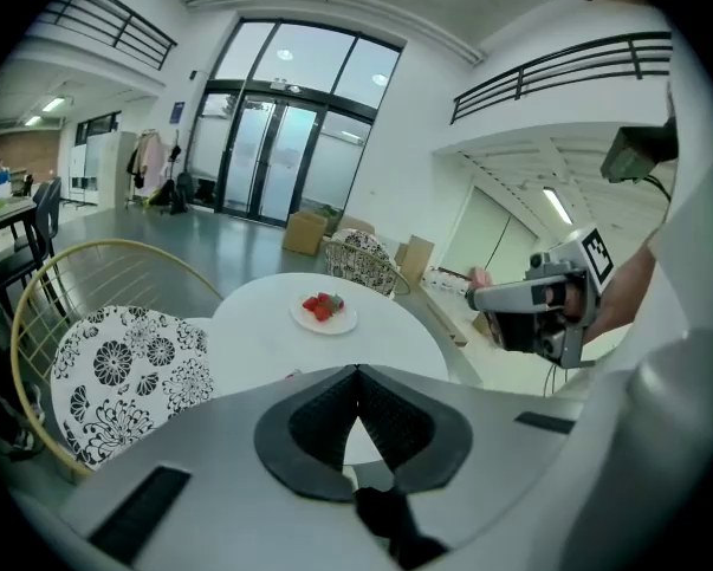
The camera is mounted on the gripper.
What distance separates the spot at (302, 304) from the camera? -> I'd say 0.4 meters.
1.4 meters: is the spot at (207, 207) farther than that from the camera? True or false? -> True
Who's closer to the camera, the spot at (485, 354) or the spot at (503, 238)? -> Looks like the spot at (485, 354).
